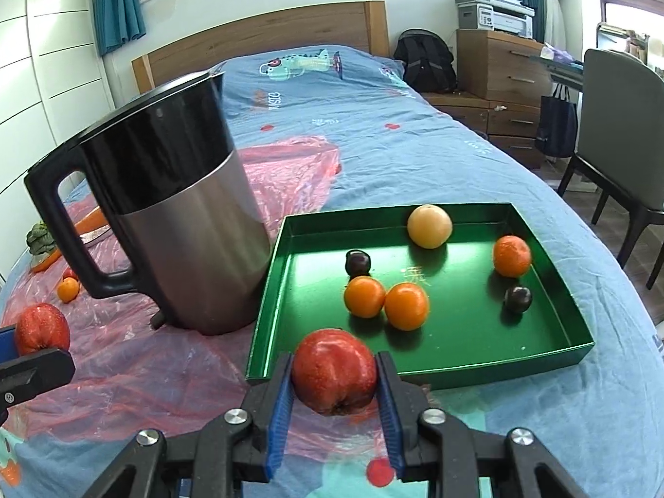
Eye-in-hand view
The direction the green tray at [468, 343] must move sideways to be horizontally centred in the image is left.
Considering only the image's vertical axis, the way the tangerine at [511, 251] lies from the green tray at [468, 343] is up.
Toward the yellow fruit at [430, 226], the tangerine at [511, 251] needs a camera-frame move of 74 millimeters left, 29 millimeters up and 49 millimeters forward.
